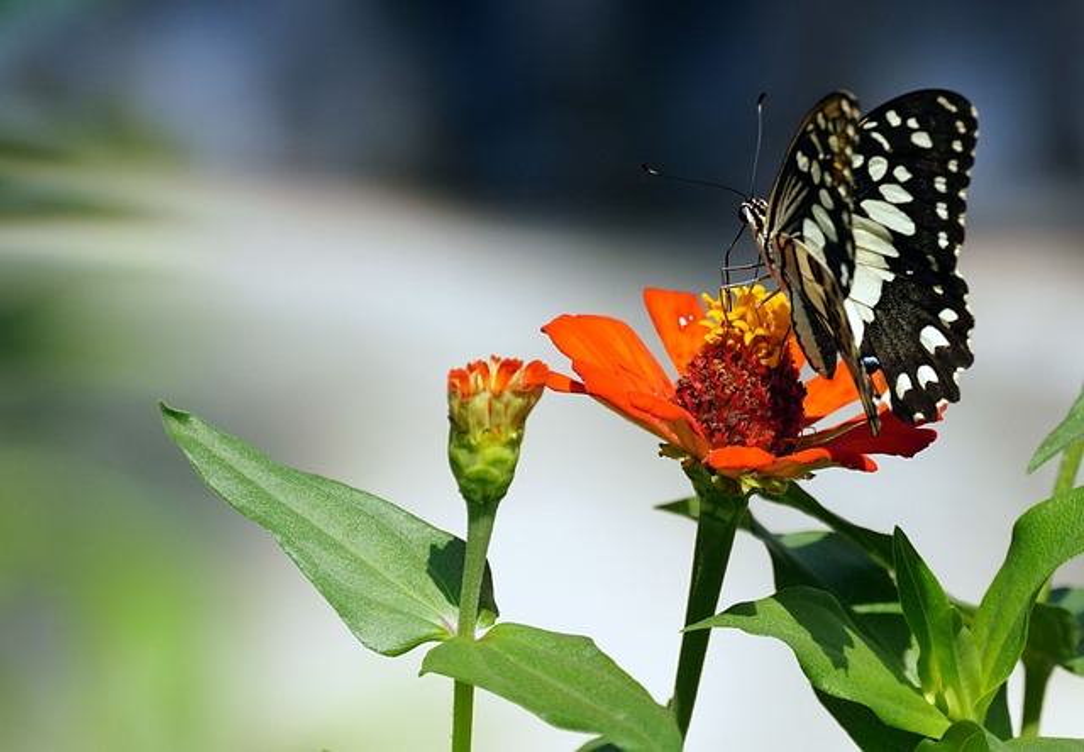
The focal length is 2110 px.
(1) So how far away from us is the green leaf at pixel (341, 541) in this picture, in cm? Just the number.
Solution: 27.4
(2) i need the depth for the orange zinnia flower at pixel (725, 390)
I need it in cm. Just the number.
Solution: 30.0
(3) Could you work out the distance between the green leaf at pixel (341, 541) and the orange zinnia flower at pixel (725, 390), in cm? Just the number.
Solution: 6.1
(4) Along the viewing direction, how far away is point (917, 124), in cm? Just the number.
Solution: 29.7
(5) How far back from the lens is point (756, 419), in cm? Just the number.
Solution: 29.7
